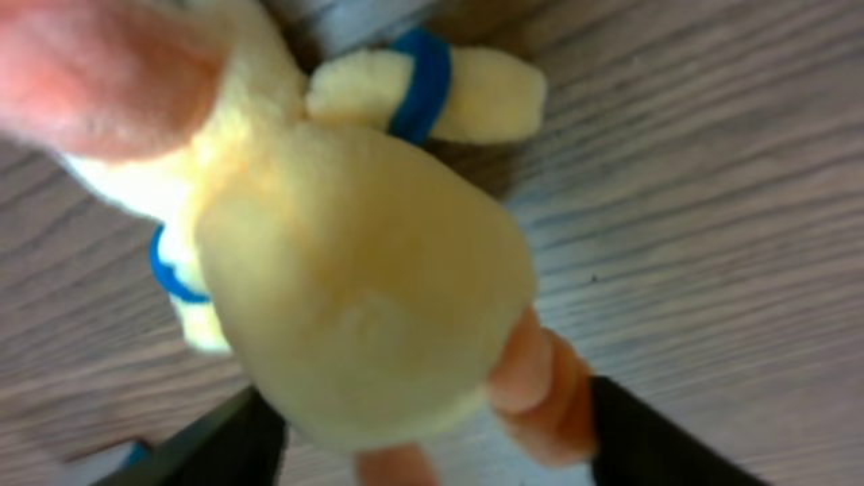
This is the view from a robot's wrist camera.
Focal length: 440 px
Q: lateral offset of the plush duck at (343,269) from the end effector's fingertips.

Left: 14 millimetres.

